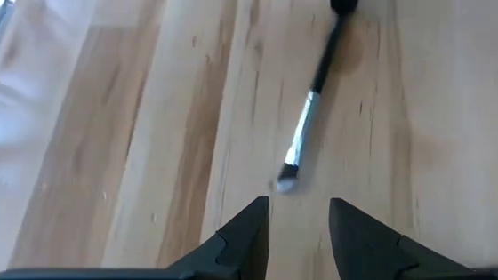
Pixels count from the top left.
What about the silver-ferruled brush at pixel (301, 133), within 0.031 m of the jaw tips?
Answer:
No
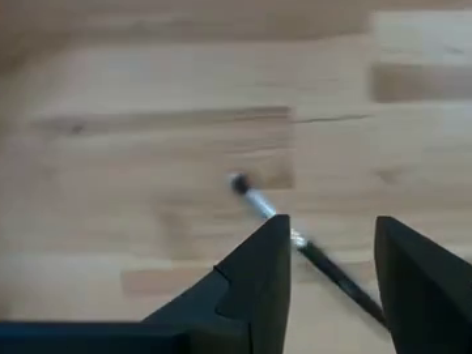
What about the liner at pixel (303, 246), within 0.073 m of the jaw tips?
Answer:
No
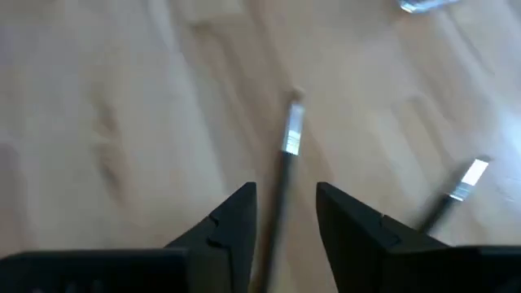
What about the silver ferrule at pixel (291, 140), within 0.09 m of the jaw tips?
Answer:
Yes
